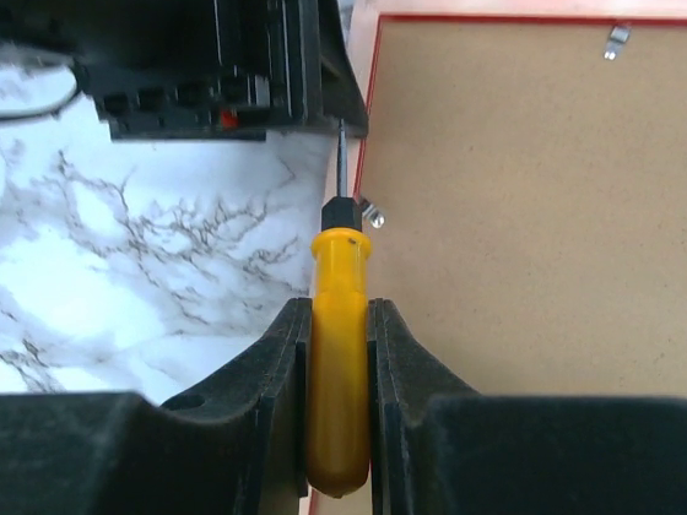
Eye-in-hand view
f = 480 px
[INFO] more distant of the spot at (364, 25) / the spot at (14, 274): The spot at (14, 274).
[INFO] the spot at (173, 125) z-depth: 17.3 cm.
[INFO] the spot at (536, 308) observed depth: 22.6 cm.
